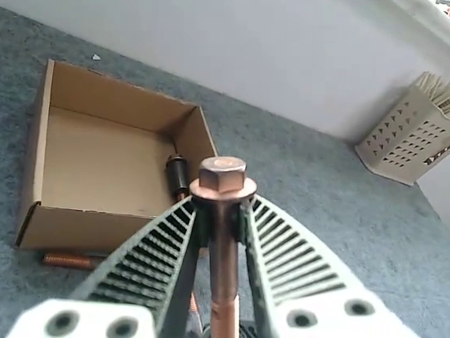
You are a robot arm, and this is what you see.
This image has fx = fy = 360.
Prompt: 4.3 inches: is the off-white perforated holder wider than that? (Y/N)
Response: Y

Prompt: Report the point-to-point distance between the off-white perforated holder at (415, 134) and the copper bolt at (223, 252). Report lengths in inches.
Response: It's about 23.0 inches.

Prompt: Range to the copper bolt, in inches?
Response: 4.5 inches, roughly.

